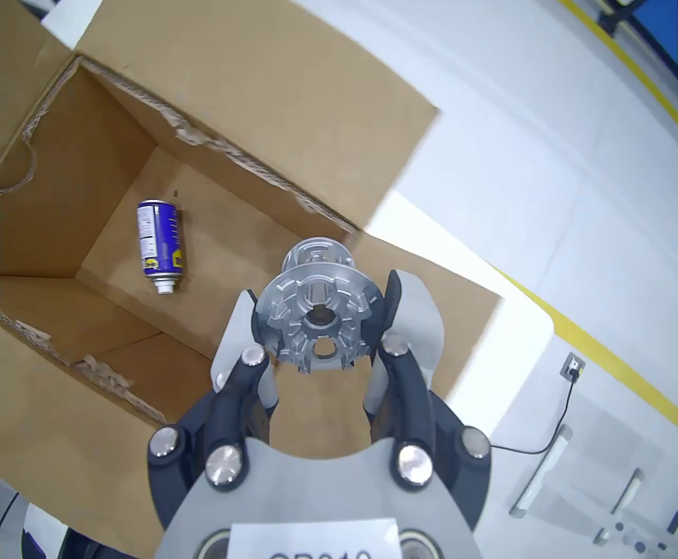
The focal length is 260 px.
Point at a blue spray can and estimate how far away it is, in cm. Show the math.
Position in the image: (156, 216)
Edges: (156, 200), (165, 293)
Span in the image = √((165 - 156)² + (293 - 200)²) = 93 px
True span ≈ 11.7 cm
Distance from the camera = focal length × true span / span in the image = 260 × 11.7 / 93 = 32.7 cm
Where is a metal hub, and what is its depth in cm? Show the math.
Position in the image: (321, 299)
Edges: (289, 362), (353, 264)
Span in the image = √((353 - 289)² + (362 - 264)²) = 117 px
True span ≈ 5.1 cm
Distance from the camera = focal length × true span / span in the image = 260 × 5.1 / 117 = 11.3 cm
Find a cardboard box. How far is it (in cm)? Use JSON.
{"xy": [246, 113], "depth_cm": 20.6}
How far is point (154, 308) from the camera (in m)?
0.34
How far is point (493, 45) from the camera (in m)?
1.11
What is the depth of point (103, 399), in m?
0.20
